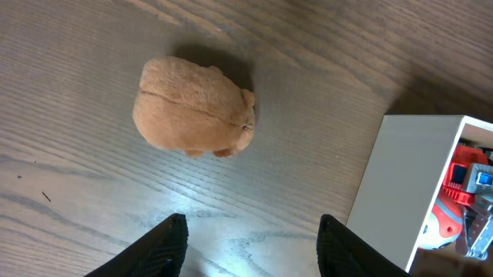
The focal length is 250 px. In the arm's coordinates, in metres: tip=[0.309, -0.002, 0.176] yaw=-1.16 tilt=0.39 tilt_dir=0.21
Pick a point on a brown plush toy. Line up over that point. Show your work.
Brown plush toy: at (194, 116)
Where the gripper would land: (233, 155)
Gap right in the picture ≈ -0.032 m
Gap up in the picture ≈ 0.042 m
Picture right, in the arm's axes = (cos(yaw), sin(yaw)) = (cos(-1.16), sin(-1.16)) = (0.399, -0.917)
Picture up, in the arm's axes = (-sin(yaw), cos(yaw)) = (0.917, 0.399)
Move = gap right * picture right + gap up * picture up = -0.032 * (0.399, -0.917) + 0.042 * (0.917, 0.399) = (0.026, 0.046) m
Target = tip + move = (0.309, -0.002) + (0.026, 0.046) = (0.335, 0.044) m
Distance to move = sqrt(0.026^2 + 0.046^2) = 0.053 m
Lined up already (within 0.02 m)? 0.053 >= 0.02, so no
